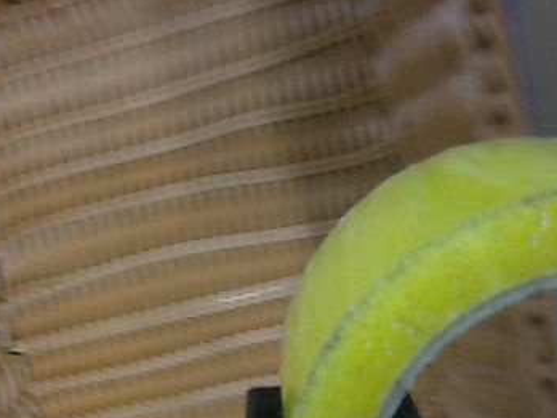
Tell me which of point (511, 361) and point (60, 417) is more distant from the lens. point (60, 417)
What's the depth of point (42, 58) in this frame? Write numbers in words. thirty centimetres
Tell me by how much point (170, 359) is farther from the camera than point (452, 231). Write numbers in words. twenty centimetres
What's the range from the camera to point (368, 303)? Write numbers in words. twelve centimetres
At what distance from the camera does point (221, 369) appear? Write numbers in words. thirty-two centimetres
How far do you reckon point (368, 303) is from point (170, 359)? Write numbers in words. twenty-one centimetres
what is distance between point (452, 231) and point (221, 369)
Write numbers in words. twenty-one centimetres
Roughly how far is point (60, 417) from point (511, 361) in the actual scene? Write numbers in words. nineteen centimetres
